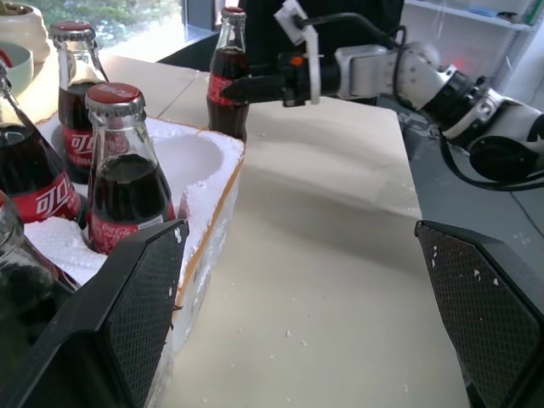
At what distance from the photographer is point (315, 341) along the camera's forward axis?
270 millimetres

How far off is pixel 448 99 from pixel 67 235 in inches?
14.88

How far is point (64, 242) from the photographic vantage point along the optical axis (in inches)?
7.67

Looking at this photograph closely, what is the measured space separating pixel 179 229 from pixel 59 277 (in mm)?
71

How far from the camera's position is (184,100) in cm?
56.3

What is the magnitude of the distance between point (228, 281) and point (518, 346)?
25.8cm

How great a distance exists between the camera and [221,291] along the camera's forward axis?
0.293 m

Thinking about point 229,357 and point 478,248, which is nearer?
point 478,248

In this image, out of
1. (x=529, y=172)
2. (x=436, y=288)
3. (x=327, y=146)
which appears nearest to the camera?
(x=436, y=288)

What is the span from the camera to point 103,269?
0.069 meters

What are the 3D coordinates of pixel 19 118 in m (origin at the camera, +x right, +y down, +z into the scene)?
(-0.139, -0.048, 0.184)

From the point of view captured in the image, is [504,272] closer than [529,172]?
Yes

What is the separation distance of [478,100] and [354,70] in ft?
0.448

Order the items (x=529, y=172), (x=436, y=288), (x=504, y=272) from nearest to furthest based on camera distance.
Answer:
(x=504, y=272) → (x=436, y=288) → (x=529, y=172)

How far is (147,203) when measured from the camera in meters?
0.184

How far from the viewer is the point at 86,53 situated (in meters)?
0.232

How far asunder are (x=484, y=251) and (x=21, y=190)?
22.1 cm

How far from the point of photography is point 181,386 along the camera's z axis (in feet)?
0.759

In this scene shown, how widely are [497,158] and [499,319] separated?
1.186 feet

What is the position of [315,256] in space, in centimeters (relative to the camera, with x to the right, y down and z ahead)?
(4.5, 5.1, 33.8)

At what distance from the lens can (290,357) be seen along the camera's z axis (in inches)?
10.16

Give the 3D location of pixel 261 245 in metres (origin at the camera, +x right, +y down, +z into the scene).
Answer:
(-0.010, 0.040, 0.339)

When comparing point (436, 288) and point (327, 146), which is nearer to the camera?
point (436, 288)
